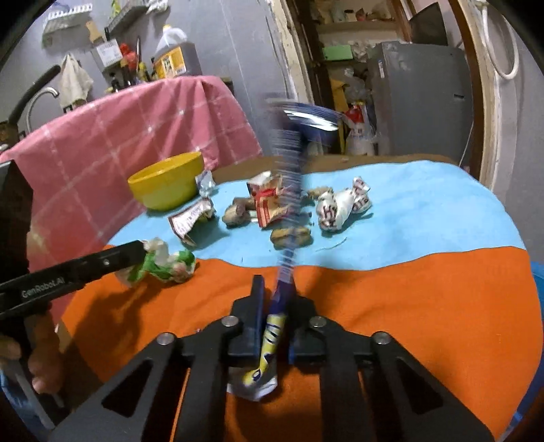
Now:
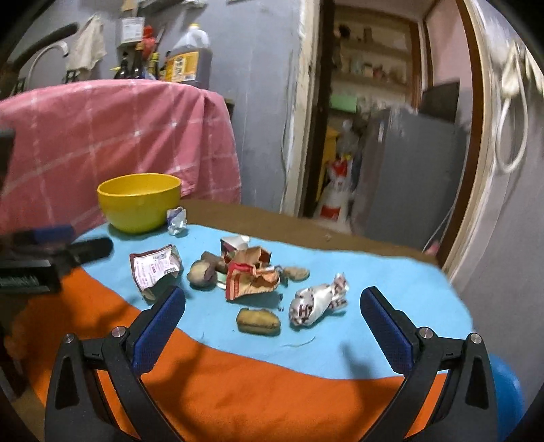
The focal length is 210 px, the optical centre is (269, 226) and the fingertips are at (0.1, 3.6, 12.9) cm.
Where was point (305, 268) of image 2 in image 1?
[327, 186]
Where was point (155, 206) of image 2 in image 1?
[183, 178]
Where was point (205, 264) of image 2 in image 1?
[236, 204]
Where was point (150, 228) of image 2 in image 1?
[183, 199]
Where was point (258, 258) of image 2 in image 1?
[281, 184]
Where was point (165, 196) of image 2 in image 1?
[190, 167]
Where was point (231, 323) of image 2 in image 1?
[267, 244]
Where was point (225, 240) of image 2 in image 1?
[251, 182]
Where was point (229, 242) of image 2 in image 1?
[254, 183]
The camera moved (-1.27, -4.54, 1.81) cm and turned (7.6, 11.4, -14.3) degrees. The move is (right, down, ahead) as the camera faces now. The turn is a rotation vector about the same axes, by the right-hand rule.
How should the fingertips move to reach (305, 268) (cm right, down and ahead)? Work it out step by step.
Same point in image 1: (327, 186)
Lens distortion: small
Corrected for the turn = (327, 186) rotated by (-7.6, -11.4, 14.3) degrees = (288, 225)
Shift in y = 225 - 268 = -43 px
Pixels from centre = 225 - 226 = -1 px
Depth = (focal length * move down - pixels from centre * move ahead) / shift = (210 * (-4.54) - (-1) * 1.81) / (-43) = (-953.4 - (-1.81)) / (-43) = -951.59 / (-43) = 22.1 cm
Right of the camera = (x - centre x) * depth / focal length = (305 - 269) * 22.1 / 210 = 3.8 cm
Down from the camera = (y - centre y) * depth / focal length = (268 - 226) * 22.1 / 210 = 4.4 cm
Offset = (right, down, depth) - fingertips = (3.8, 4.4, 22.1) - (0.1, 3.6, 12.9) = (3.7, 0.8, 9.2) cm
Would closing now pinch that exact spot? no
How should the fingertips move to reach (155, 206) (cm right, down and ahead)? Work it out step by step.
Same point in image 1: (183, 178)
Lens distortion: too large to triangulate
Depth by eye ≈ 24.2 cm
Right of the camera ≈ -14.8 cm
Down from the camera ≈ -2.6 cm
Offset = (right, down, depth) - fingertips = (-14.8, -2.6, 24.2) - (0.1, 3.6, 12.9) = (-14.9, -6.2, 11.3) cm
Would closing now pinch that exact spot? no
